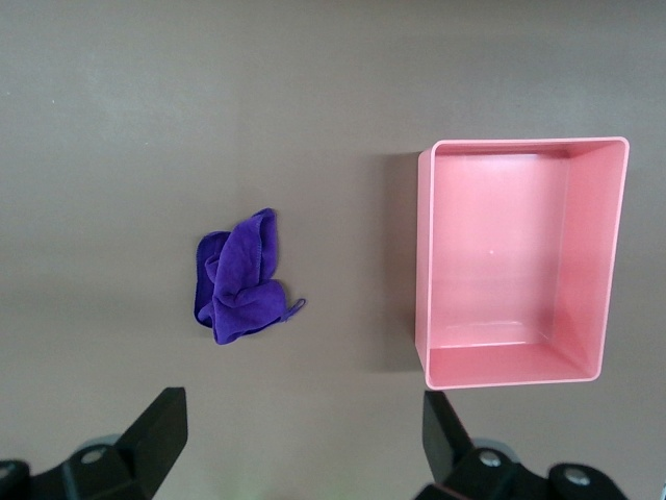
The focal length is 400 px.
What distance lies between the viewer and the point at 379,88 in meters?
0.548

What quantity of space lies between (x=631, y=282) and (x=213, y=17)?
721 millimetres

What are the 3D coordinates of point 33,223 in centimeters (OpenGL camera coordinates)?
(-42.7, 4.0, -56.5)

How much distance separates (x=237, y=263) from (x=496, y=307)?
0.394 meters

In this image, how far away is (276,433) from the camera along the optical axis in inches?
25.61

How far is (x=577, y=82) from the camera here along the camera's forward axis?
55.8 centimetres

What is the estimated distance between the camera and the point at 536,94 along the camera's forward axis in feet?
1.832

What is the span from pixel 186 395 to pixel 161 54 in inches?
19.56

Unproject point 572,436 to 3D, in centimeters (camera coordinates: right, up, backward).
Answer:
(40.2, -31.4, -67.5)

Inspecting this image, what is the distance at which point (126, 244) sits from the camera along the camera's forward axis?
0.577 meters

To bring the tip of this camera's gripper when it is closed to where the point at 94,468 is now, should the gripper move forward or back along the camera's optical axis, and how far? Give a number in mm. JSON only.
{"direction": "back", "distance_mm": 63}

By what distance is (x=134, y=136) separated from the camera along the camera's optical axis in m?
0.547

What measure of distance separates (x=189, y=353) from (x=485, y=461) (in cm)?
58.6

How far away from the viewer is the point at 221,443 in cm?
65.0

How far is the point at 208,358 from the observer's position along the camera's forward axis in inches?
24.38

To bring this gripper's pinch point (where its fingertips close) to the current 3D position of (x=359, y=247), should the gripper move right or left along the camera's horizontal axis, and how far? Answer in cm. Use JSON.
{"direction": "right", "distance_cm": 4.6}

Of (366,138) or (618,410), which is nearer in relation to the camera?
(366,138)

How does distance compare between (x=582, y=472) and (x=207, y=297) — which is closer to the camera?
(x=582, y=472)

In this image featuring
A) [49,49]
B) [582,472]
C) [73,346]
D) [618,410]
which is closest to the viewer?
[582,472]

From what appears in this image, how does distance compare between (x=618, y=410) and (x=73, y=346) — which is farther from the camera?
(x=618, y=410)

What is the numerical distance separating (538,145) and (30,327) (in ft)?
2.510

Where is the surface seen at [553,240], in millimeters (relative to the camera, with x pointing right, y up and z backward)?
(327, 17, -601)

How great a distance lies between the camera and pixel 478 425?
2.173 feet

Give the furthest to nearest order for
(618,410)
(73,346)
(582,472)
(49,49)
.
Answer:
(618,410) → (73,346) → (49,49) → (582,472)

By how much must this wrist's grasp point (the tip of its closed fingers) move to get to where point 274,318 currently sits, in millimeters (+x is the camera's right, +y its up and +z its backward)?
(-78, -37, -421)

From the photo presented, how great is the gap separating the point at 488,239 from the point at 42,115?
646 millimetres

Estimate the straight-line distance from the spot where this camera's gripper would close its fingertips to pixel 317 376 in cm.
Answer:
48.9
